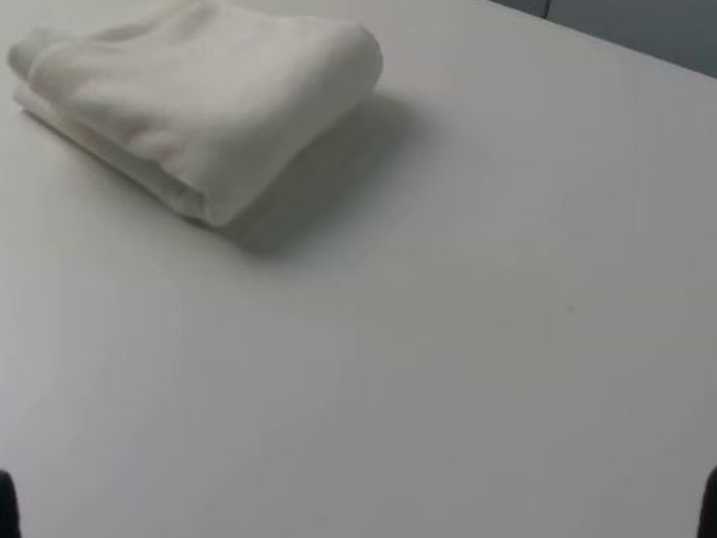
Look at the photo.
Of the two, the surface at [706, 68] and the surface at [311, 170], which is closest to the camera?
the surface at [311, 170]

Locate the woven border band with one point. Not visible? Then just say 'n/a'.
n/a

Distance between the surface at [405, 137] and the surface at [175, 63] please
6.0 inches

So is the towel seen at [200, 91] further from the camera than 30 inches, would you say? Not visible? Then just say 'n/a'.
no

